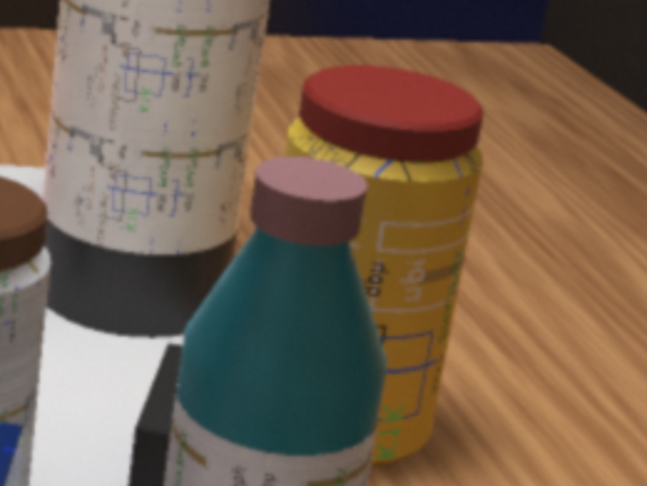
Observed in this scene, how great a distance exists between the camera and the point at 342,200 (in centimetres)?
43.1

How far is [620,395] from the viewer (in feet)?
2.406

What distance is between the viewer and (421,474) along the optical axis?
646 millimetres

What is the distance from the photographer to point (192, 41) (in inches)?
25.84
